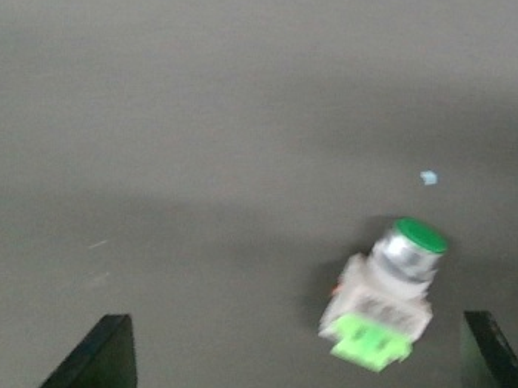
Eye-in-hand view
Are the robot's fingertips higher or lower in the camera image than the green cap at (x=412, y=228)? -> lower
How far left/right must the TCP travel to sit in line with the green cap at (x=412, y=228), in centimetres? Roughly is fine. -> right: 4
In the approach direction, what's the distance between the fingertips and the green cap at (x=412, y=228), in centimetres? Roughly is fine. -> 9
